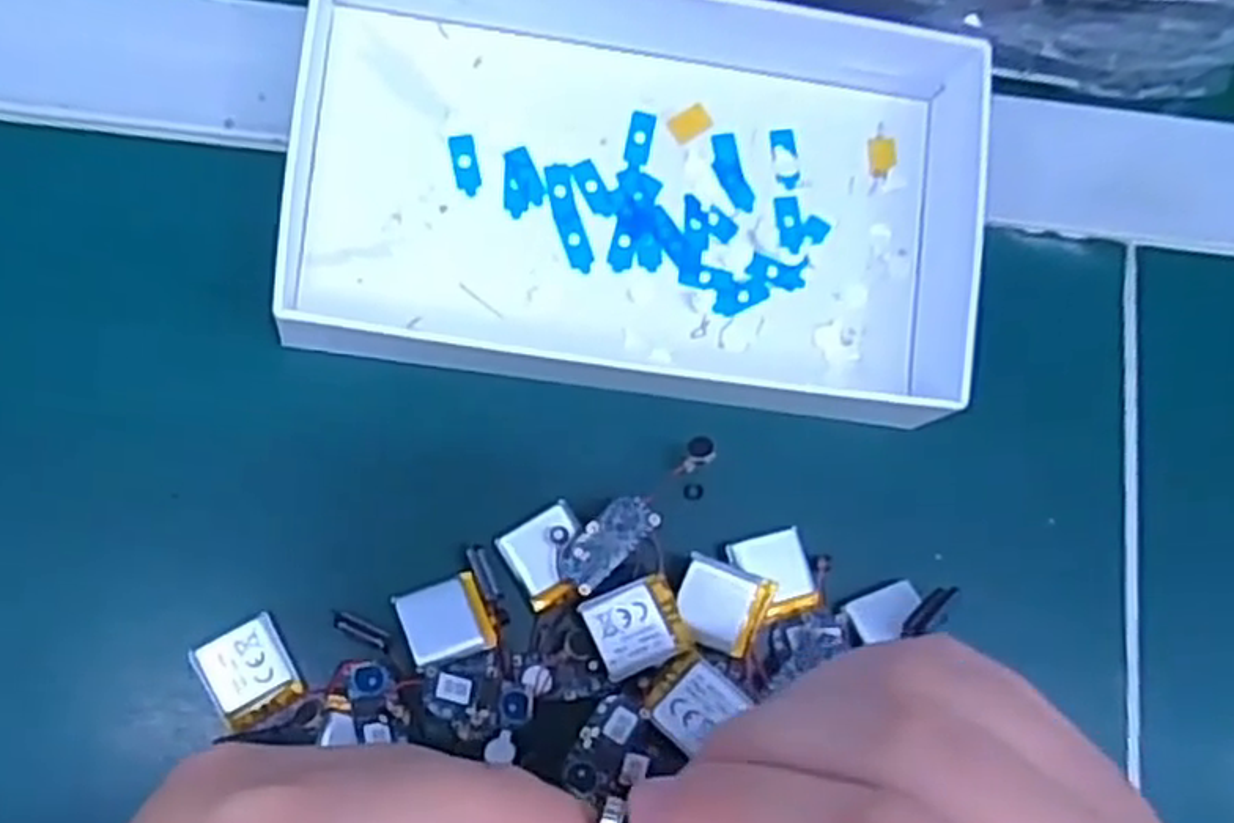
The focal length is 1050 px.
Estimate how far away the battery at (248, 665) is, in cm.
25.7
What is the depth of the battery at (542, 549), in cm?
26.9
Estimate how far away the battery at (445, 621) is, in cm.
26.4
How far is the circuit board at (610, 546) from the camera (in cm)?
26.8
